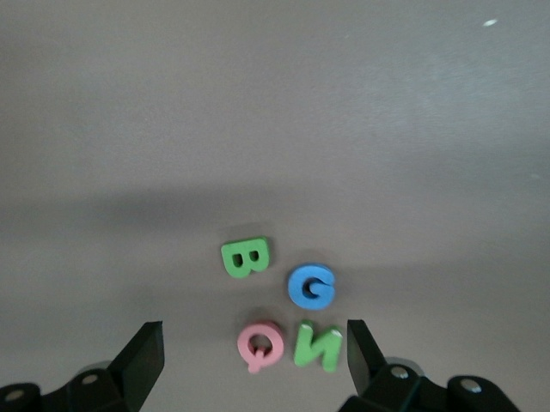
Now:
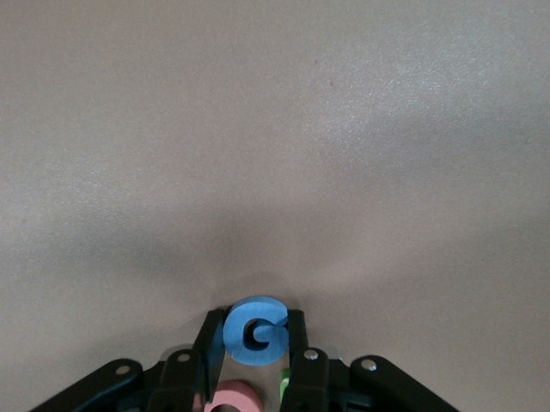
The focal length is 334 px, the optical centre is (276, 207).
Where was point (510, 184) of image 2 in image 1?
[482, 224]
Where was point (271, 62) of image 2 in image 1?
[335, 112]
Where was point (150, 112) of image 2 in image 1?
[246, 131]
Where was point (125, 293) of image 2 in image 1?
[206, 249]
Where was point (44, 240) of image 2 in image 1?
[158, 203]
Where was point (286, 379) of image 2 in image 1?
[304, 325]
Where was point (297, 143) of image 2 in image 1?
[341, 170]
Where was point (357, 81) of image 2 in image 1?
[390, 135]
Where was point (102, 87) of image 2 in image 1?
[216, 109]
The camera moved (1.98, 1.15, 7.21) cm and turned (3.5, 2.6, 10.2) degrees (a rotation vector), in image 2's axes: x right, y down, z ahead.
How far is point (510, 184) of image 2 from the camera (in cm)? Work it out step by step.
In image 1: (482, 224)
Lens distortion: small
Without the rotation = (482, 224) rotated by (-3.5, -2.6, -10.2) degrees = (464, 209)
Shift in x = 464 − 510 = -46 px
Pixels from centre = 464 − 276 = 188 px
Depth = (focal length × move right − pixels from centre × move ahead) / shift = (334 × 1.98 − 188 × 7.21) / (-46) = (661.32 − 1355.48) / (-46) = -694.16 / (-46) = 15.1 cm
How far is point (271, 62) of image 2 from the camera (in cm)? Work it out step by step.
In image 1: (335, 112)
Lens distortion: small
Without the rotation = (335, 112) rotated by (-3.5, -2.6, -10.2) degrees = (303, 127)
Shift in y = 127 − 62 = 65 px
Pixels from centre = 127 − 207 = -80 px
Depth = (focal length × move down − pixels from centre × move ahead) / shift = (334 × 1.15 − (-80) × 7.21) / 65 = (384.1 − (-576.8)) / 65 = 960.9 / 65 = 14.8 cm
